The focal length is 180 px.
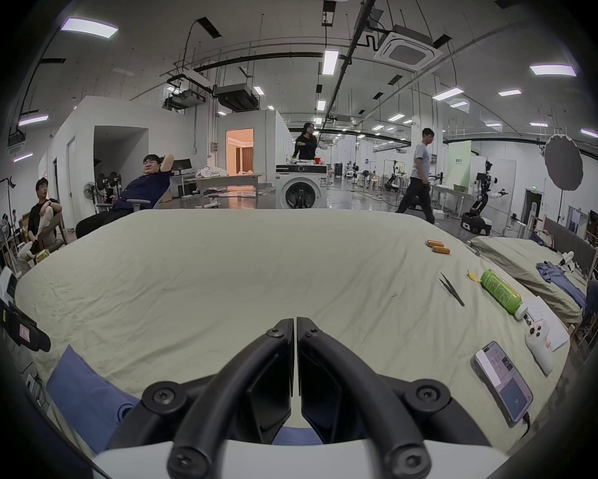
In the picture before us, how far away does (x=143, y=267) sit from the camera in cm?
40.8

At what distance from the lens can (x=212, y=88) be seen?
4594 mm

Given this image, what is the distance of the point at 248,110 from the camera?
578.2 cm

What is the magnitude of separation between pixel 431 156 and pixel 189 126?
29.607ft

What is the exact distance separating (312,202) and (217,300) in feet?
6.424

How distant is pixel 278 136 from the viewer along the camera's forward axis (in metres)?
6.453

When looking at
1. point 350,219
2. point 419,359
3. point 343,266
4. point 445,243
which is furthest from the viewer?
point 350,219

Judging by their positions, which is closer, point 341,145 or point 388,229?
point 388,229

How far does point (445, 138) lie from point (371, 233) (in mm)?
8634

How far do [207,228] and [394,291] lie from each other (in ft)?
2.339

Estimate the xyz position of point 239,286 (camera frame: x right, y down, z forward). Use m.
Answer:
(-0.127, 0.101, 0.375)

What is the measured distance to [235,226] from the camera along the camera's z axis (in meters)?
0.754

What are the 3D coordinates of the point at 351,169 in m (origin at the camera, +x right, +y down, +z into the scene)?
(2.237, -2.963, 7.303)

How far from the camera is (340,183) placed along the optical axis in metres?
7.036

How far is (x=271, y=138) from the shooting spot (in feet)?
20.301

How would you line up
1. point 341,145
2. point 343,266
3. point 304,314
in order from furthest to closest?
1. point 341,145
2. point 343,266
3. point 304,314

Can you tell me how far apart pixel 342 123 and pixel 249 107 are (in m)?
4.074

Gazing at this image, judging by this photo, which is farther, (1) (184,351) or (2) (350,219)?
(2) (350,219)

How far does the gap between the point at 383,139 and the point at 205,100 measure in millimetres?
7326

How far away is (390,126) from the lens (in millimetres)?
6692

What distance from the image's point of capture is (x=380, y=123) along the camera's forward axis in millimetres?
6743

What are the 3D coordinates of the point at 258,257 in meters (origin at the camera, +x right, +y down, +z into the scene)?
(-0.113, 0.050, 0.499)

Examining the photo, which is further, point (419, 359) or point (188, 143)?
point (188, 143)
